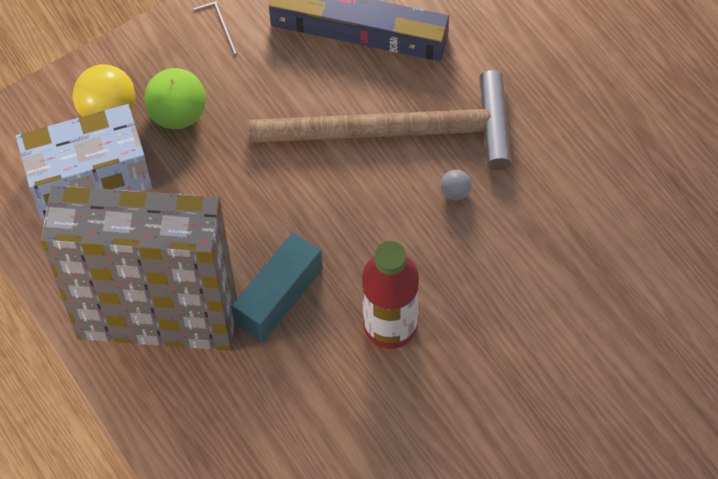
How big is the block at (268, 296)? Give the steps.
Real span ≈ 11.2 cm
Edges: (242, 329), (311, 244)
Span in pixels = √((311 - 242)² + (329 - 244)²) = 109 px
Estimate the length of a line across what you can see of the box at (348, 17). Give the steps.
Real span ≈ 20.0 cm
Edges: (270, 1), (446, 38)
Span in pixels = √((446 - 270)² + (38 - 1)²) = 180 px
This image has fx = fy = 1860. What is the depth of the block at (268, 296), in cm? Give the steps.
Depth = focal length × real span / span in pixels = 1860 × 11.2 / 109 = 191.1 cm
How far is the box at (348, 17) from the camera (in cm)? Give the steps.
Depth = focal length × real span / span in pixels = 1860 × 20.0 / 180 = 206.7 cm
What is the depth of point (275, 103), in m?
2.049
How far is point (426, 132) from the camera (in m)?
2.012
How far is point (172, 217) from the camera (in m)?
1.732
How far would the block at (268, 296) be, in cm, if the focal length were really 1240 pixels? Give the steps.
Depth = focal length × real span / span in pixels = 1240 × 11.2 / 109 = 127.4 cm
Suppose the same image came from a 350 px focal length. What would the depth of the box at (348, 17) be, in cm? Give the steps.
Depth = focal length × real span / span in pixels = 350 × 20.0 / 180 = 38.9 cm
